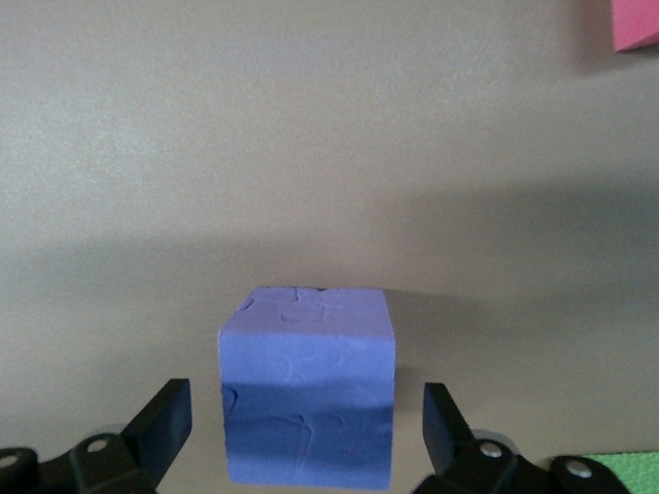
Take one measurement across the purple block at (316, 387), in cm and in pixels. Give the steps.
Actual size ≈ 5.6 cm
Endpoints: (222, 385), (392, 390)
Size in pixels = √((392 - 222)² + (390 - 385)²) = 170 px
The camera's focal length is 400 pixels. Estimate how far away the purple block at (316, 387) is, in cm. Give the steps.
Distance = focal length × actual size / size in pixels = 400 × 5.6 / 170 = 13.2 cm
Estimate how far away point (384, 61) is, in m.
0.168
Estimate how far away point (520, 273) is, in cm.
18.3
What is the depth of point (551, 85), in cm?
16.8
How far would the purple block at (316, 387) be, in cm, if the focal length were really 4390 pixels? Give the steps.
Distance = focal length × actual size / size in pixels = 4390 × 5.6 / 170 = 144.6 cm
